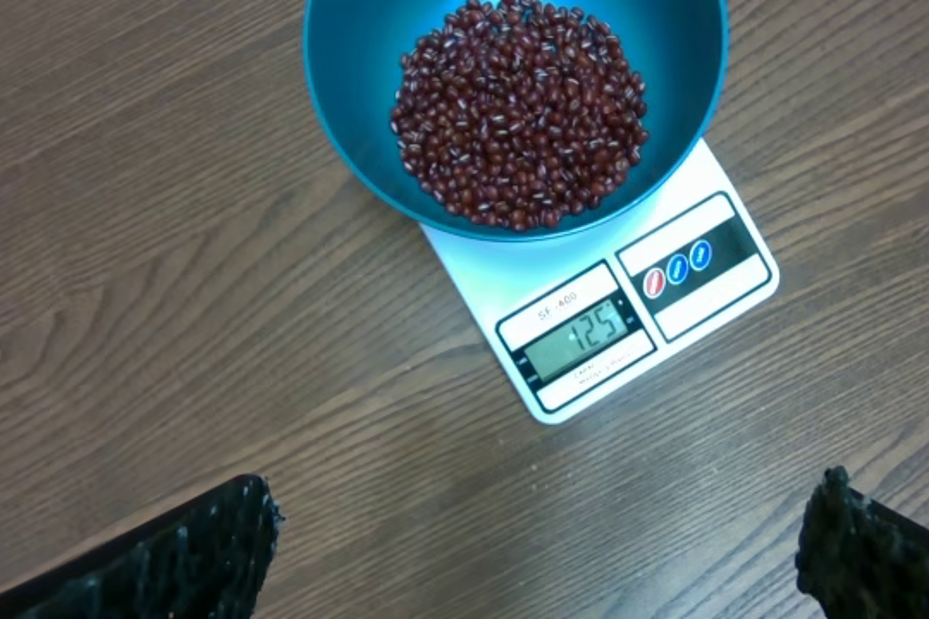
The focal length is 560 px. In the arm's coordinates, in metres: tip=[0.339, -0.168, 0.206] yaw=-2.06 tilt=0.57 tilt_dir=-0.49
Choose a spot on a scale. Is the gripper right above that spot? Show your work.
Scale: pixel (623, 310)
Going straight down, the gripper lands at: (545, 420)
Gap right in the image ≈ 0.040 m
Gap up in the image ≈ 0.057 m
Image right, in the arm's axes = (cos(yaw), sin(yaw)) = (cos(-2.06), sin(-2.06)) = (-0.470, -0.883)
Image up, in the arm's axes = (-sin(yaw), cos(yaw)) = (0.883, -0.470)
Move = gap right × image right + gap up × image up = 0.040 × (-0.470, -0.883) + 0.057 × (0.883, -0.470) = (0.032, -0.062) m
Goal = tip + move = (0.339, -0.168) + (0.032, -0.062) = (0.371, -0.230) m
Length of the move = √(0.032² + (-0.062)²) = 0.070 m
Lined up (within 0.02 m)? 0.070 ≥ 0.02, so no
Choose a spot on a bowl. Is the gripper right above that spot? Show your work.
Bowl: pixel (344, 95)
Going straight down, the gripper lands at: (545, 420)
Gap right in the image ≈ -0.086 m
Gap up in the image ≈ 0.141 m
Image right, in the arm's axes = (cos(yaw), sin(yaw)) = (cos(-2.06), sin(-2.06)) = (-0.470, -0.883)
Image up, in the arm's axes = (-sin(yaw), cos(yaw)) = (0.883, -0.470)
Move = gap right × image right + gap up × image up = -0.086 × (-0.470, -0.883) + 0.141 × (0.883, -0.470) = (0.165, 0.010) m
Goal = tip + move = (0.339, -0.168) + (0.165, 0.010) = (0.504, -0.158) m
Length of the move = √(0.165² + 0.010²) = 0.165 m
Lined up (within 0.02 m)? 0.165 ≥ 0.02, so no
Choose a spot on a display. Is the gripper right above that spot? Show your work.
Display: pixel (580, 327)
Going straight down, the gripper lands at: (545, 420)
Gap right in the image ≈ 0.018 m
Gap up in the image ≈ 0.048 m
Image right, in the arm's axes = (cos(yaw), sin(yaw)) = (cos(-2.06), sin(-2.06)) = (-0.470, -0.883)
Image up, in the arm's axes = (-sin(yaw), cos(yaw)) = (0.883, -0.470)
Move = gap right × image right + gap up × image up = 0.018 × (-0.470, -0.883) + 0.048 × (0.883, -0.470) = (0.034, -0.038) m
Goal = tip + move = (0.339, -0.168) + (0.034, -0.038) = (0.373, -0.206) m
Length of the move = √(0.034² + (-0.038)²) = 0.051 m
Lined up (within 0.02 m)? 0.051 ≥ 0.02, so no
